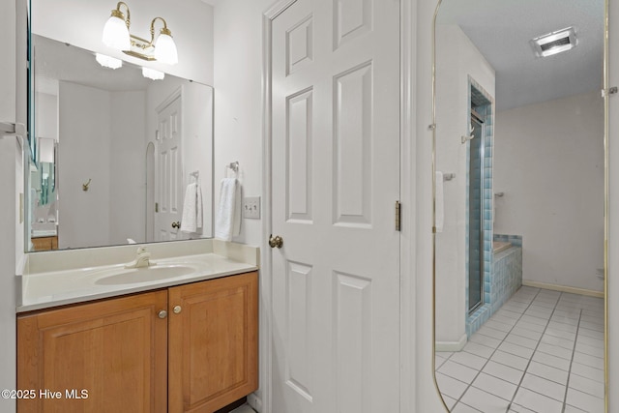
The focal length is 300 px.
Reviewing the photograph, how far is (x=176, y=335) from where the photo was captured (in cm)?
133

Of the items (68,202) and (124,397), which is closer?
(124,397)

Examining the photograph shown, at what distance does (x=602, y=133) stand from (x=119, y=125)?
208 cm

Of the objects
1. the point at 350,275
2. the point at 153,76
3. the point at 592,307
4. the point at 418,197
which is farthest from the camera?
the point at 153,76

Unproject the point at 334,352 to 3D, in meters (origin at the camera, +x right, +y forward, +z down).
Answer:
(0.10, 1.23, 0.60)

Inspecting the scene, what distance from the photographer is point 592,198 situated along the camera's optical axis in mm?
687

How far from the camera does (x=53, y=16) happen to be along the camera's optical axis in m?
1.50

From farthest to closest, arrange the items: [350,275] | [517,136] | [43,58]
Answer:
[43,58], [350,275], [517,136]

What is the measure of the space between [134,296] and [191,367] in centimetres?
44

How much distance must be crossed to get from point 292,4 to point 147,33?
99cm

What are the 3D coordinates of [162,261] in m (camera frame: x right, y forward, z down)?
(-0.88, 1.79, 0.33)

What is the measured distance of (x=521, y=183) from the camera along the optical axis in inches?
31.9

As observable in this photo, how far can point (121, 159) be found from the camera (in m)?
1.74

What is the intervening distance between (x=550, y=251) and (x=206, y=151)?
1.89 m

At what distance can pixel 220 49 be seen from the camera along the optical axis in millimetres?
2004

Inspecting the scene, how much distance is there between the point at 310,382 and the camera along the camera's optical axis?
133 cm

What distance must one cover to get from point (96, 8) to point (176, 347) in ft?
6.01

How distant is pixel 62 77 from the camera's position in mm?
1527

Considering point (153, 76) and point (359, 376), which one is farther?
point (153, 76)

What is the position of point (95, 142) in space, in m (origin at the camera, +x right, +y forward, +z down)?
(-1.19, 1.65, -0.35)

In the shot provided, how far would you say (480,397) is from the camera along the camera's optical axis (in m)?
0.84

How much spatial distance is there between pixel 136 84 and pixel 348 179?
146cm

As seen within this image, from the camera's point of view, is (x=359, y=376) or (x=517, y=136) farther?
(x=359, y=376)
